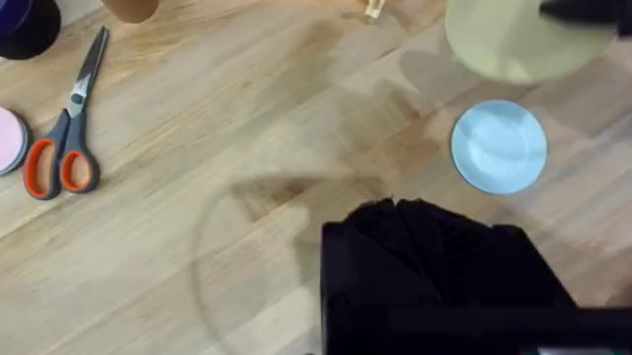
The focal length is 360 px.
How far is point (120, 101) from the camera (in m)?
0.423
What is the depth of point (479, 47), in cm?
29.7
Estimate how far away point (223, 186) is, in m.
0.418
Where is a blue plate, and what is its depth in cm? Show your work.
Position in the image: (499, 144)
Endpoints: (450, 146), (547, 146)
Size in the image = 547 − 450 = 97 px
True size ≈ 11.7 cm
Depth = focal length × true size ÷ size in the image = 360 × 11.7 ÷ 97 = 43.4 cm
